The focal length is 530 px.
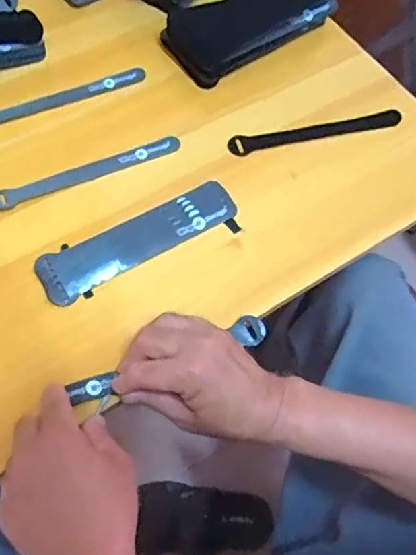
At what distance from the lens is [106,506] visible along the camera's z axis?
1.109 feet

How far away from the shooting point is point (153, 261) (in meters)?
0.497

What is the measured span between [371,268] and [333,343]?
93 millimetres

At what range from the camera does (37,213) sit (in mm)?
500

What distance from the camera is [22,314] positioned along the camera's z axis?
462mm

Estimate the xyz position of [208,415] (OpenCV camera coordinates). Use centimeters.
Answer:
(0.0, 10.6, 40.7)

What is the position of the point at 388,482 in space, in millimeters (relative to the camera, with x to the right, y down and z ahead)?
(134, 153, 402)

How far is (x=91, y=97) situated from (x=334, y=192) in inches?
11.12

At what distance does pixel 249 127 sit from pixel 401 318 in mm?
255

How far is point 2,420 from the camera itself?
1.393 ft

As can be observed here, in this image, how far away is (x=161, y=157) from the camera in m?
0.558

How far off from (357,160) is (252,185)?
0.411 feet

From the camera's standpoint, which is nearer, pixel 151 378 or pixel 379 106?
pixel 151 378

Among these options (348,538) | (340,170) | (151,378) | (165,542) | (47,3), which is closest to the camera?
(151,378)

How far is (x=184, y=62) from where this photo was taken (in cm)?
61.2

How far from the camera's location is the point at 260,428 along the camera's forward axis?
16.01 inches

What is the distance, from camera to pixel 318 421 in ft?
1.332

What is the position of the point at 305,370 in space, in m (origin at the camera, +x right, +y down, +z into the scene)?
(0.111, 0.107, 0.614)

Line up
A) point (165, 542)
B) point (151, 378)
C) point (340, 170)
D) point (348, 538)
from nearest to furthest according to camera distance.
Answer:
1. point (151, 378)
2. point (348, 538)
3. point (340, 170)
4. point (165, 542)

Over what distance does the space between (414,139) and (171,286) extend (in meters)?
0.323

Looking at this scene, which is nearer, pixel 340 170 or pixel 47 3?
pixel 340 170

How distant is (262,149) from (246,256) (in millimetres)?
128

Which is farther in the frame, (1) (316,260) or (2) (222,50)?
(2) (222,50)
